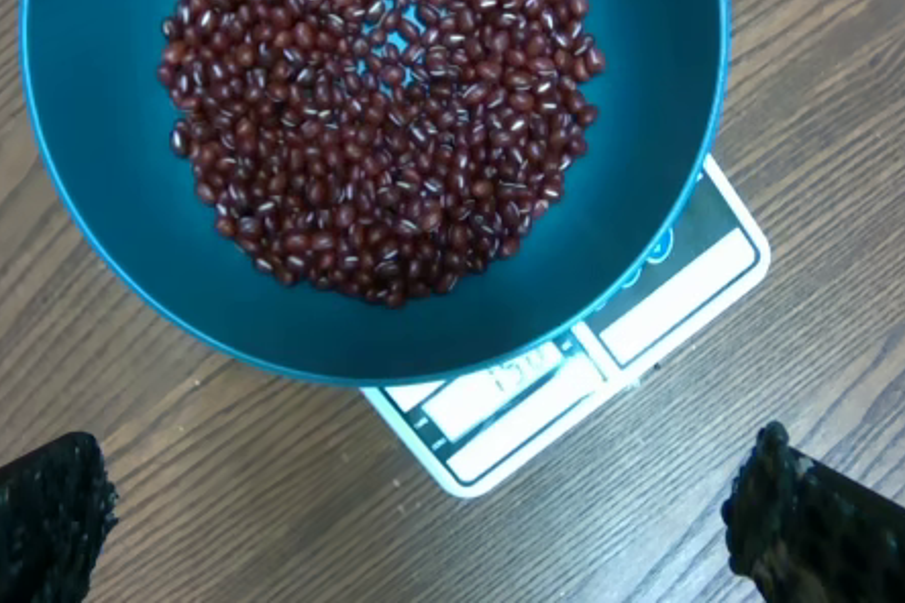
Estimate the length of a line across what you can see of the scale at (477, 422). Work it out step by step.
True size ≈ 15.1 cm
Opposite edges: (412, 449), (752, 220)
Size in pixels = √((752 − 412)² + (449 − 220)²) = 410 px
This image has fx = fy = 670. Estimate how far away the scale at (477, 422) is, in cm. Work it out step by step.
Depth = focal length × true size ÷ size in pixels = 670 × 15.1 ÷ 410 = 24.7 cm
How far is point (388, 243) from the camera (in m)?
0.200
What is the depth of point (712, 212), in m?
0.242
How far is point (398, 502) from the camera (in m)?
0.262
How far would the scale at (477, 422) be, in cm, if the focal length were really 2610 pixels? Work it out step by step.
Depth = focal length × true size ÷ size in pixels = 2610 × 15.1 ÷ 410 = 96.1 cm
